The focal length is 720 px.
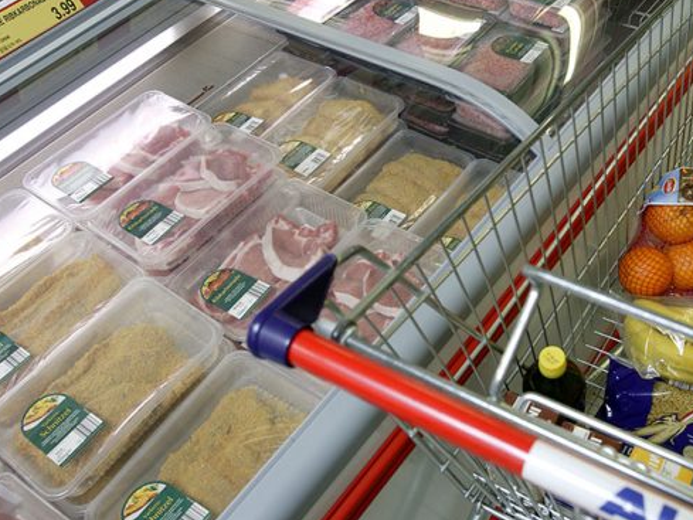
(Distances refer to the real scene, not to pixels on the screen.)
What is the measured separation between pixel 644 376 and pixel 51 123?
1451 mm

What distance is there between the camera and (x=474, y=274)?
1.28 m

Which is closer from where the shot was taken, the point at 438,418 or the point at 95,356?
the point at 438,418

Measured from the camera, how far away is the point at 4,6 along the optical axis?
5.54ft

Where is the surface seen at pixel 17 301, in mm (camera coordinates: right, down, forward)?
(-704, 88, 1652)

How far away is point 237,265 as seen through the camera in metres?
1.65

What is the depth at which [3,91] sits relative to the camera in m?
1.69

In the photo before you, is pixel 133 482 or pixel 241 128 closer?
pixel 133 482

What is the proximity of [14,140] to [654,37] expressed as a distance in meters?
1.47

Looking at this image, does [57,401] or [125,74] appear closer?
[57,401]

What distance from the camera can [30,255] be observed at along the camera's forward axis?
1704 millimetres

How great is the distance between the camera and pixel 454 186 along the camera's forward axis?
176 cm

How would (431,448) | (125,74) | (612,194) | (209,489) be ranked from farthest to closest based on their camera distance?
(125,74) → (612,194) → (209,489) → (431,448)

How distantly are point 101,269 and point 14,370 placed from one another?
0.28m

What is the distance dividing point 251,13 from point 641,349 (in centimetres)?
126

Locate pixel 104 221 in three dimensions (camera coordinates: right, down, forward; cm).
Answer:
(-56, -9, 176)

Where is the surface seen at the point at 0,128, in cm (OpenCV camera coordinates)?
(-77, -30, 172)

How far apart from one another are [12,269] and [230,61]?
823mm

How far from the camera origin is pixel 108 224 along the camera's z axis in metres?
1.76

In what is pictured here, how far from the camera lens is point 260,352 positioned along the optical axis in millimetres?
809

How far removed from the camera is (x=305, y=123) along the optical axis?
195 cm

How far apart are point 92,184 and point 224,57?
0.55 metres

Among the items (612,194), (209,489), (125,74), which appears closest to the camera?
(209,489)
